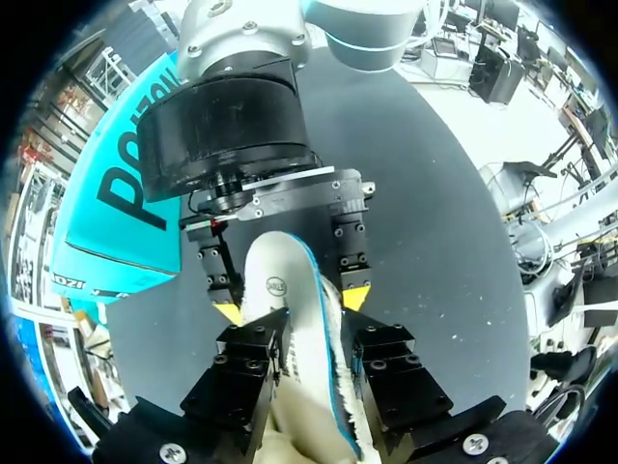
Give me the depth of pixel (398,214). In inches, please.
7.0
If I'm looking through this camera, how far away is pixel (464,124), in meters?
0.982
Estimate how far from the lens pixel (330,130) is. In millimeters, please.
220
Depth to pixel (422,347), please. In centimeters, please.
14.1
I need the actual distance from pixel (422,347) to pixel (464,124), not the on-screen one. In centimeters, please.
156.8
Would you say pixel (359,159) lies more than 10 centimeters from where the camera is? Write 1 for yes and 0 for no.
1
